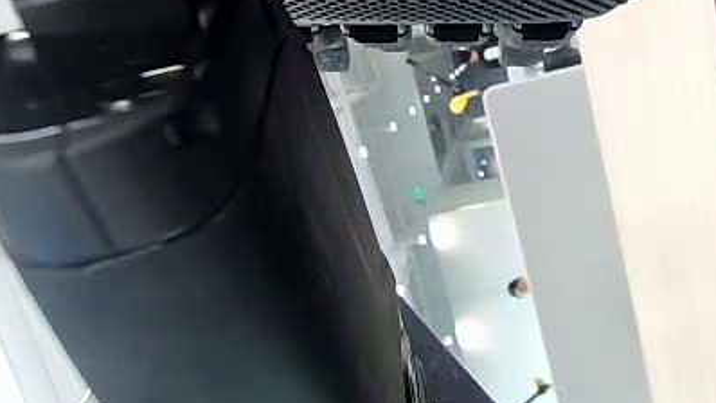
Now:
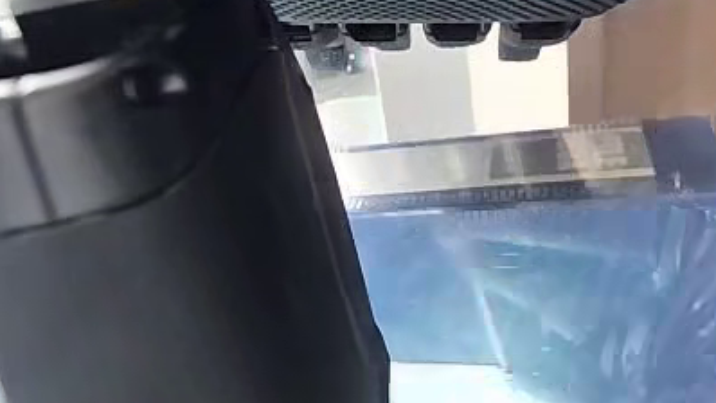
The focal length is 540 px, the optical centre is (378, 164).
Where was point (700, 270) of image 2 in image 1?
out of view
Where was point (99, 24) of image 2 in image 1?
on the gripper
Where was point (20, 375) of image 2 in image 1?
on the gripper
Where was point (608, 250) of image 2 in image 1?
out of view
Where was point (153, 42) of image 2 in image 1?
on the gripper
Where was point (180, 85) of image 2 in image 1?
on the gripper
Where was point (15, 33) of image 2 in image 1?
on the gripper
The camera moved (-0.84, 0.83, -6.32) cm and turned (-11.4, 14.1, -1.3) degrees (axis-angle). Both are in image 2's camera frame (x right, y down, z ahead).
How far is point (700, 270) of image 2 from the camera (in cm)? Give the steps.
Same point in image 1: out of view, so can't triangulate
Depth by eye: about 10.9 cm
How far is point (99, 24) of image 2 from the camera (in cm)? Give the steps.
Same point in image 1: it moves with the camera, so can't triangulate
Depth by eye: about 4.6 cm
